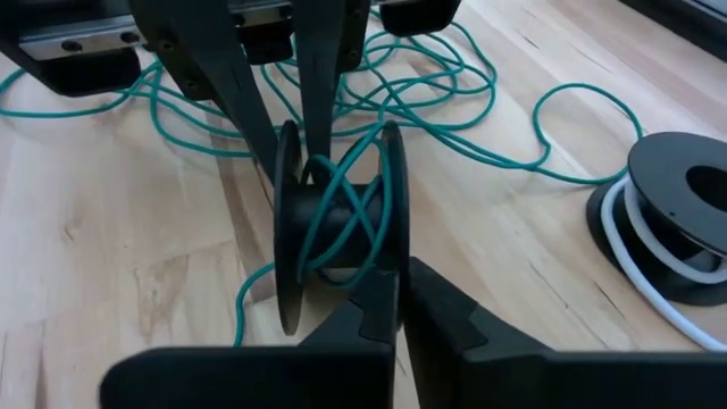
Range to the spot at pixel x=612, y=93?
Roughly 23.6 centimetres from the viewpoint.
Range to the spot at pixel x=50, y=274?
Roughly 14.0 centimetres from the viewpoint.
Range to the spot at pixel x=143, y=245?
Roughly 15.0 centimetres from the viewpoint.
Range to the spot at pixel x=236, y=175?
Roughly 17.5 centimetres from the viewpoint.
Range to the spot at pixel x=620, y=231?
Roughly 15.9 centimetres from the viewpoint.
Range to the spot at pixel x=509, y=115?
Roughly 21.6 centimetres from the viewpoint.
